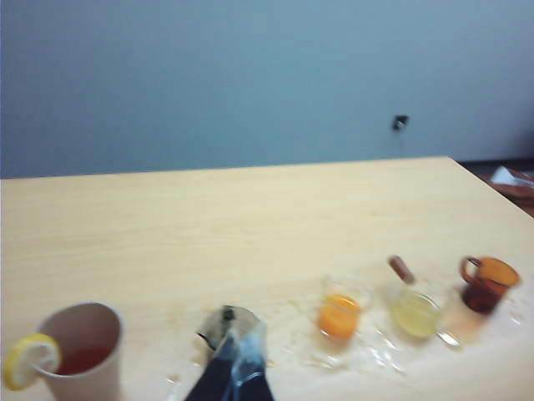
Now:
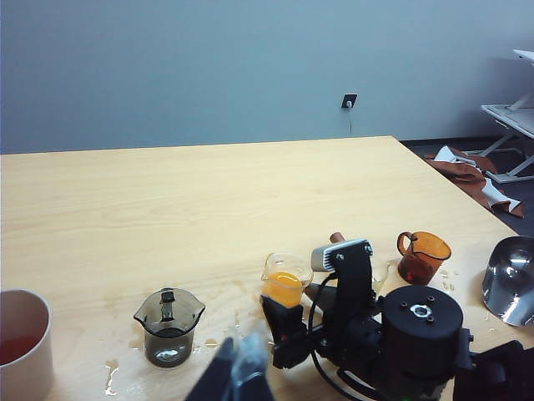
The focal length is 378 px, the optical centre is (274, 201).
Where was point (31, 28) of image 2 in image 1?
[99, 60]
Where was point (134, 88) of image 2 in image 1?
[190, 114]
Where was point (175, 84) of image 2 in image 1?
[228, 109]
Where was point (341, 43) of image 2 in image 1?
[391, 64]
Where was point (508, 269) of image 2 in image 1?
out of view
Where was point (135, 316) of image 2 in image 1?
[198, 332]
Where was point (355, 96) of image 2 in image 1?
[406, 117]
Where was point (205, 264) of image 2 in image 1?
[261, 283]
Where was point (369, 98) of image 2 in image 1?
[420, 118]
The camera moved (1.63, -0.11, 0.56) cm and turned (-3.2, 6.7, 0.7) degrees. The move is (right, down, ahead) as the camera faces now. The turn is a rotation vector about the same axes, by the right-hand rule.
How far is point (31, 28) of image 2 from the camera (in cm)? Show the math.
Match in image 1: (99, 60)
Lens distortion: small
Corrected for the turn = (99, 60) rotated by (3.2, -6.7, -0.7) degrees = (35, 28)
Parallax in x = 35 - 31 = 4 px, too small to triangulate
Estimated depth ≈ 139.5 cm
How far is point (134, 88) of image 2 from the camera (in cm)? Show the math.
Match in image 1: (190, 114)
Lens distortion: small
Corrected for the turn = (190, 114) rotated by (3.2, -6.7, -0.7) degrees = (139, 89)
Parallax in x = 139 - 134 = 5 px, too small to triangulate
Estimated depth ≈ 170.7 cm
